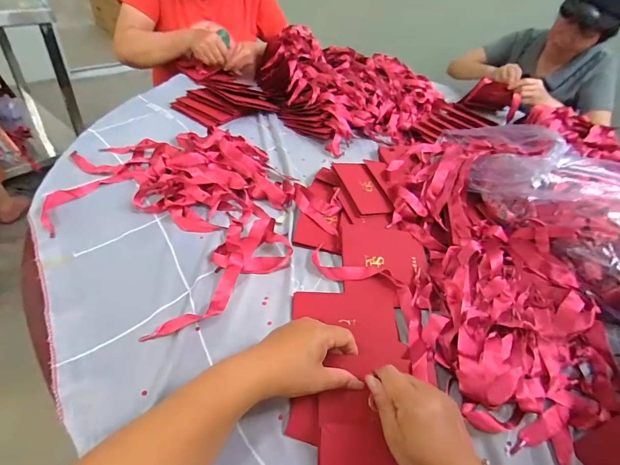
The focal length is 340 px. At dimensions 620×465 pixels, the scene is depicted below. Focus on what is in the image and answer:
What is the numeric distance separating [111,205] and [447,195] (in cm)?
57.7

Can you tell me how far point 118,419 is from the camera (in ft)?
1.12

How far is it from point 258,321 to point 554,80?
1.33 metres

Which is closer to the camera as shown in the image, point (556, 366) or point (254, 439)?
point (254, 439)

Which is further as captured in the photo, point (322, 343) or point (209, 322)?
point (209, 322)

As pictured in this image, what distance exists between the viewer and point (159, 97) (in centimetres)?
84.4

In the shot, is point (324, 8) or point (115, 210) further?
point (324, 8)

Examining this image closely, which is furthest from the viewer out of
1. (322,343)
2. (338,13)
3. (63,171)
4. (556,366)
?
(338,13)

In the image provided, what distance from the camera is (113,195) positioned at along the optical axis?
57.9 cm

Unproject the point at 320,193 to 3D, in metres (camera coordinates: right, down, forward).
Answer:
(0.018, -0.072, 0.620)

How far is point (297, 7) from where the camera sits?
1689 mm

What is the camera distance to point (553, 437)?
15.26 inches

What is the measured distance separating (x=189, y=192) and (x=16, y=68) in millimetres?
2280

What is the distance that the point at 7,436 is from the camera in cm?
118.4

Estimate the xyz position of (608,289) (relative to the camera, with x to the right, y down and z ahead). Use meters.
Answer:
(0.433, 0.082, 0.490)

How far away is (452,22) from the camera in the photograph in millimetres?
1347

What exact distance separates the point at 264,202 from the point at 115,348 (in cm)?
32.3

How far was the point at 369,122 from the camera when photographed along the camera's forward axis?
0.84 meters

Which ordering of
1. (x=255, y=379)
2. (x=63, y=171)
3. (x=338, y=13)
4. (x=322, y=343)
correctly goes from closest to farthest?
1. (x=255, y=379)
2. (x=322, y=343)
3. (x=63, y=171)
4. (x=338, y=13)

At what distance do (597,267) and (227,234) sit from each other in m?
0.55

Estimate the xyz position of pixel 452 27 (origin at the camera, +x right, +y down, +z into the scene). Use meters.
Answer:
(0.568, -0.819, 1.348)

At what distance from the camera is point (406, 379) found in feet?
1.09

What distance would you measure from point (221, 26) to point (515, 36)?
1.02m
